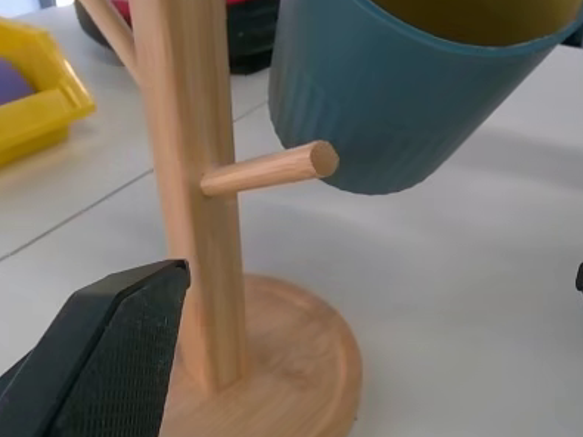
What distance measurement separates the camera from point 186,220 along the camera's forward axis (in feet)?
0.66

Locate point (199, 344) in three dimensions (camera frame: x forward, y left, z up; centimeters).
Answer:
(24.0, 3.7, -5.1)

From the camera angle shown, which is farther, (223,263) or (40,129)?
(40,129)

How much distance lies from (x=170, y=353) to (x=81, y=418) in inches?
1.22

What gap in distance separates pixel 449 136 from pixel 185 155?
0.08 meters

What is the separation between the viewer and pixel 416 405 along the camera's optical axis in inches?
10.03

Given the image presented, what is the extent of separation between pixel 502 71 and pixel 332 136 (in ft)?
0.19

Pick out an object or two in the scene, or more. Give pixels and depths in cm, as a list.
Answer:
- mug (421,33): 13.4 cm

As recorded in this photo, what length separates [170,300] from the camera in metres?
0.10

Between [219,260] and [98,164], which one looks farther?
[98,164]

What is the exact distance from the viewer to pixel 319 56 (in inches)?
6.24

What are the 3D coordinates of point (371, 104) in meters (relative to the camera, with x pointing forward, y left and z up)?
(0.162, -0.022, 0.032)

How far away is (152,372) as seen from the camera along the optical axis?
3.39 inches

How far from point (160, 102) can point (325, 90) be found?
2.01 inches

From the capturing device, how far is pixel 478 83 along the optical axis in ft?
0.48

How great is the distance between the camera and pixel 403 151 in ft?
0.59

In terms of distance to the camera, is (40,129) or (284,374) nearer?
(284,374)

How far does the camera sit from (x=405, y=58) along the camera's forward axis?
0.463 feet
